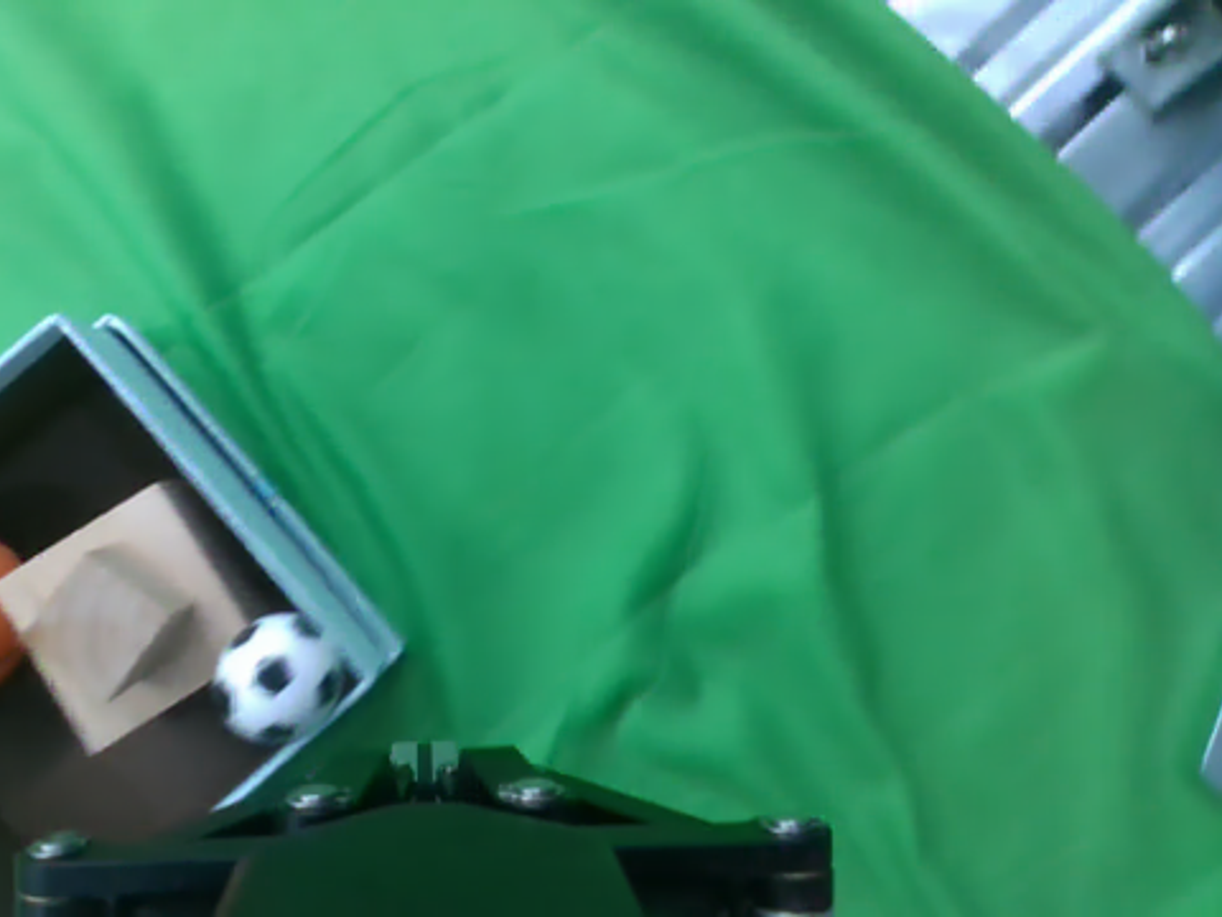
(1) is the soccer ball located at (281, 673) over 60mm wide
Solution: No.
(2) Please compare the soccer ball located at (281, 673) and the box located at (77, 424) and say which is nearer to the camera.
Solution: soccer ball
